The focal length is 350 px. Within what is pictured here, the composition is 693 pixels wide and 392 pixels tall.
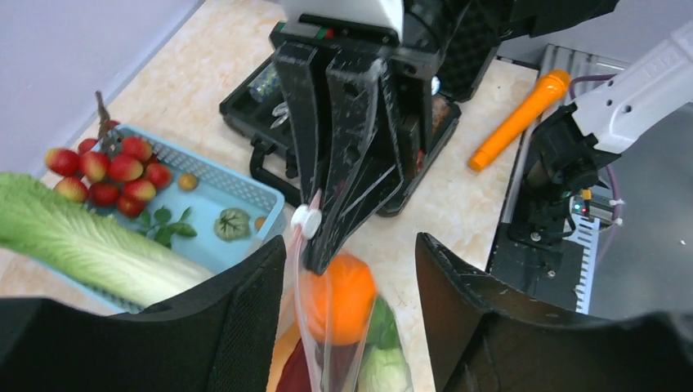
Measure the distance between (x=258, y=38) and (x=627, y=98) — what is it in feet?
2.057

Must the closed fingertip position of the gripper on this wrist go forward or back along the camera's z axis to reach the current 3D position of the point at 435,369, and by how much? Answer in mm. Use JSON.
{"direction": "back", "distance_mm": 41}

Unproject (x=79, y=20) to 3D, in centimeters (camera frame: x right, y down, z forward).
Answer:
(-45.4, -29.2, 58.1)

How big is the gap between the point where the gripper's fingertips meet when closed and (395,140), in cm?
6.5

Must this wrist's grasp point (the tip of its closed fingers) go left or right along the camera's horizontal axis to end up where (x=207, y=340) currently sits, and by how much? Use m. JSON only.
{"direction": "left", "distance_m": 0.027}

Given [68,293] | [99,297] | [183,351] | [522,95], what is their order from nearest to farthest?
1. [183,351]
2. [99,297]
3. [68,293]
4. [522,95]

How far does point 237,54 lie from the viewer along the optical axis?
692 mm

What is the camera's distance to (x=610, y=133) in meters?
0.368

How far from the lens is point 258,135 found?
1.757 feet

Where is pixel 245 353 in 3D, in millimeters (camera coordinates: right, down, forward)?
(-27, 40, 89)

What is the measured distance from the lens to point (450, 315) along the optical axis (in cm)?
9.4

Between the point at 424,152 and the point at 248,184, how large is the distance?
1.059 ft

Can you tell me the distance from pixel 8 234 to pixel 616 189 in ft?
2.591

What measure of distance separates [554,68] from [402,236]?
432 millimetres

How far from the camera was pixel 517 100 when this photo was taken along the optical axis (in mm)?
612

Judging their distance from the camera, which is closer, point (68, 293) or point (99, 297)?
point (99, 297)

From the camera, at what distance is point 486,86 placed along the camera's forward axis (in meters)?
0.629

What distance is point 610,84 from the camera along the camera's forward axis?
36.8 cm

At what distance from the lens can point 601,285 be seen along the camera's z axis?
464 millimetres

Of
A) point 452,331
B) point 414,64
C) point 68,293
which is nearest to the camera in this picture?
point 452,331

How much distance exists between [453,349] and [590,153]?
39.3cm

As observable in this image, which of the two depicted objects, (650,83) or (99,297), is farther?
(99,297)

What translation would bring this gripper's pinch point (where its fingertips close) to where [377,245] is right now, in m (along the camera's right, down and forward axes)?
(0.035, 0.051, 0.356)

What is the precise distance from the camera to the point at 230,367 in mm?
78

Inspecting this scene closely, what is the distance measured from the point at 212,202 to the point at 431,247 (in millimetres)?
481

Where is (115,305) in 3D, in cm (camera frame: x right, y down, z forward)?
(-26.9, 12.5, 39.6)

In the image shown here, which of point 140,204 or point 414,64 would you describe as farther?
point 140,204
